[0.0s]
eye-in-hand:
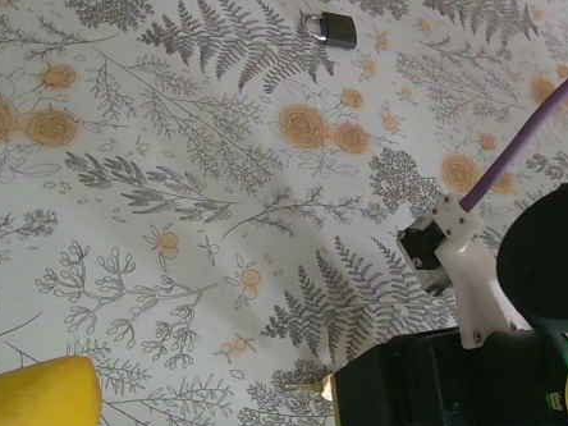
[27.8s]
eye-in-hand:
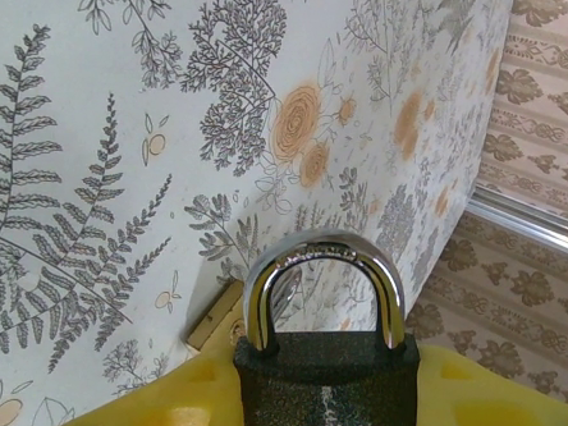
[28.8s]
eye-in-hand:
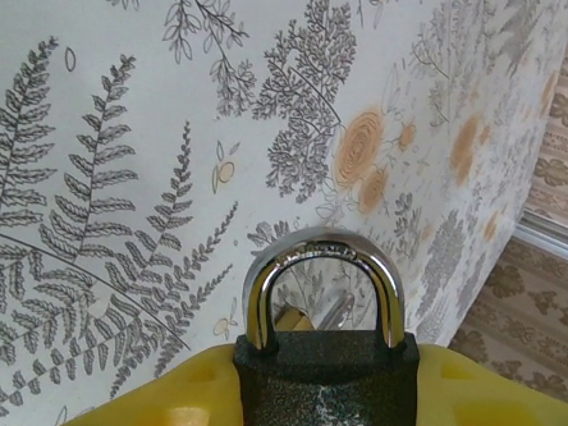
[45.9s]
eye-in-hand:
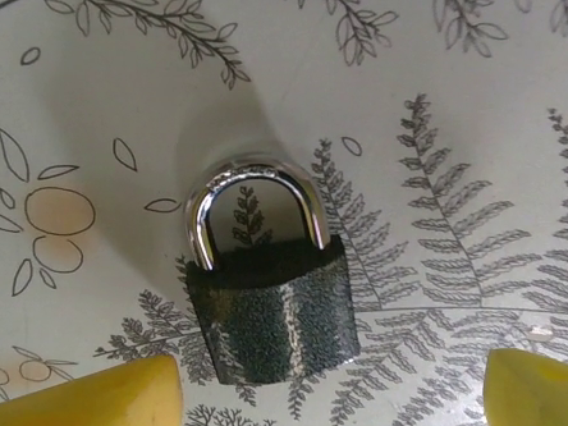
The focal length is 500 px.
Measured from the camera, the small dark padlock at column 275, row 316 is 97 millimetres away.
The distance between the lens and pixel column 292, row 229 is 105 millimetres.
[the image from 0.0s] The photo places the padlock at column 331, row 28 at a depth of 423 millimetres.
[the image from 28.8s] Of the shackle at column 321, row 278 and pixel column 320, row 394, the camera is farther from the shackle at column 321, row 278.
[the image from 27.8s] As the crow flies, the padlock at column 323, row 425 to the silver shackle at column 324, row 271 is 294 millimetres.
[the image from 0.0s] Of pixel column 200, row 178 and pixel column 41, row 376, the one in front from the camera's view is pixel column 41, row 376.
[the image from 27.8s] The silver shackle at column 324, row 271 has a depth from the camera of 376 millimetres.
